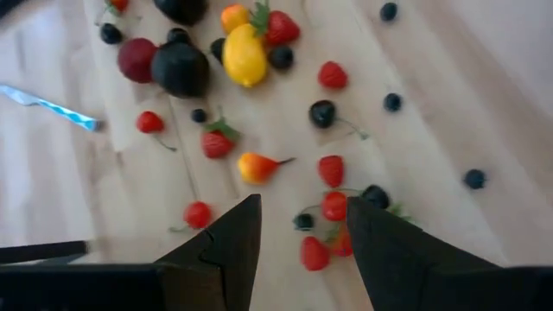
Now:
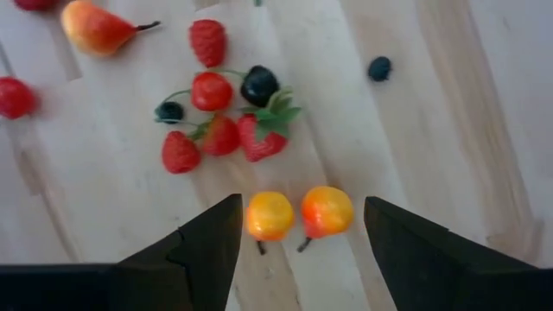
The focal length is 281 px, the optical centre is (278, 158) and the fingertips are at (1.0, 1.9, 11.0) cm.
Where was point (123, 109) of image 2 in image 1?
[269, 219]
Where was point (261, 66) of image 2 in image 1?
[374, 185]
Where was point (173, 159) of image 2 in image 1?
[312, 259]
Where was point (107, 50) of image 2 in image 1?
[261, 180]
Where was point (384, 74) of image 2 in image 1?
[480, 184]
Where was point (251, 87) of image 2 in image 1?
[368, 201]
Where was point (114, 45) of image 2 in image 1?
[265, 176]
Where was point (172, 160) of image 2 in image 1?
[311, 260]
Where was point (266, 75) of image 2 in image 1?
[379, 192]
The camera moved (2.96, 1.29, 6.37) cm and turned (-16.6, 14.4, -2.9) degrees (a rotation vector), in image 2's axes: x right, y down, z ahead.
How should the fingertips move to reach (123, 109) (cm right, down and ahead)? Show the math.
In image 1: (269, 219)
Lens distortion: small
Without the rotation = (269, 219) rotated by (16.6, -14.4, 2.9) degrees = (196, 135)
Disparity in x = 196 − 123 = 73 px
Pixels from centre = 196 − 278 = -82 px
Depth = (focal length × move right − pixels from centre × move ahead) ÷ disparity = (281 × 2.96 − (-82) × 6.37) ÷ 73 = (831.76 − (-522.34)) ÷ 73 = 1354.1 ÷ 73 = 18.5 cm
Right of the camera = (x − centre x) × depth ÷ focal length = (123 − 278) × 18.5 ÷ 281 = -10.2 cm
Down from the camera = (y − centre y) × depth ÷ focal length = (109 − 158) × 18.5 ÷ 281 = -3.2 cm
From the fingertips = (right, down, depth) − fingertips = (-10.2, -3.2, 18.5) − (1.0, 1.9, 11.0) = (-11.2, -5.1, 7.5) cm
Between the fingers? no
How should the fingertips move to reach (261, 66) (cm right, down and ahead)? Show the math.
In image 1: (374, 185)
Lens distortion: small
Without the rotation = (374, 185) rotated by (16.6, -14.4, 2.9) degrees = (301, 106)
Disparity in x = 301 − 261 = 40 px
Pixels from centre = 301 − 278 = 23 px
Depth = (focal length × move right − pixels from centre × move ahead) ÷ disparity = (281 × 2.96 − 23 × 6.37) ÷ 40 = (831.76 − 146.51) ÷ 40 = 685.25 ÷ 40 = 17.1 cm
Right of the camera = (x − centre x) × depth ÷ focal length = (261 − 278) × 17.1 ÷ 281 = -1.0 cm
Down from the camera = (y − centre y) × depth ÷ focal length = (66 − 158) × 17.1 ÷ 281 = -5.6 cm
From the fingertips = (right, down, depth) − fingertips = (-1.0, -5.6, 17.1) − (1.0, 1.9, 11.0) = (-2.0, -7.5, 6.1) cm
Between the fingers? no
